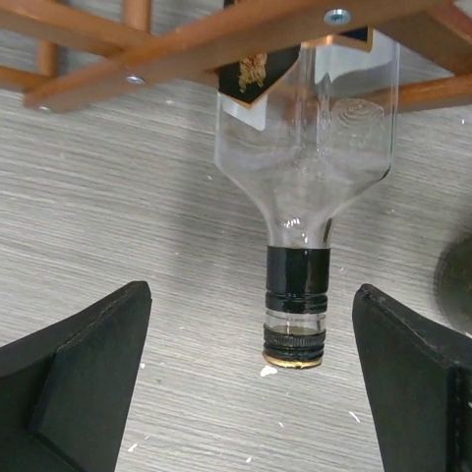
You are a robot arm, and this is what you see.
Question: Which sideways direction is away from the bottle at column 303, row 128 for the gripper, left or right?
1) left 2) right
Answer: 1

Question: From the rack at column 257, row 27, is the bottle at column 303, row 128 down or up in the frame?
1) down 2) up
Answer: 1

